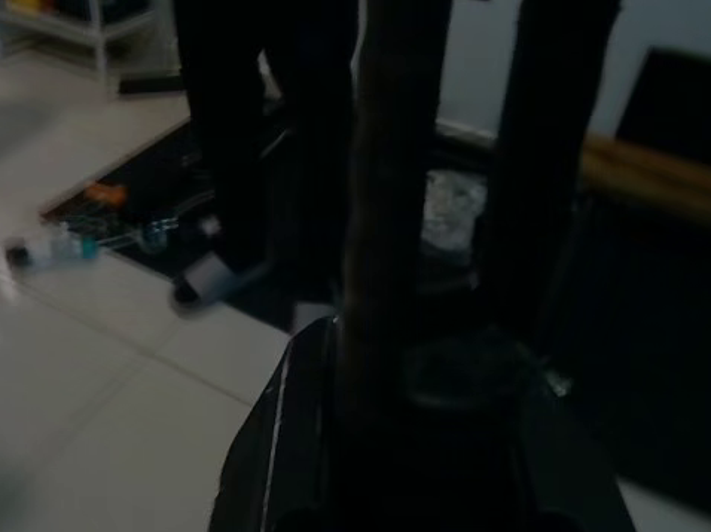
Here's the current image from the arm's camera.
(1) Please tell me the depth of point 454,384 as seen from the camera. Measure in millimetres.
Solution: 71 mm
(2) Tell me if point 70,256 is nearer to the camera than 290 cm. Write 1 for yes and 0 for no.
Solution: 1
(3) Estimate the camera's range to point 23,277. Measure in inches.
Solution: 51.8 in
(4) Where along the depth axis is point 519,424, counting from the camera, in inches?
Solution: 2.9 in
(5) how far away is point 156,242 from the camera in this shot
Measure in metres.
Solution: 1.439 m
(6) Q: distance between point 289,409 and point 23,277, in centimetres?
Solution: 144.1 cm
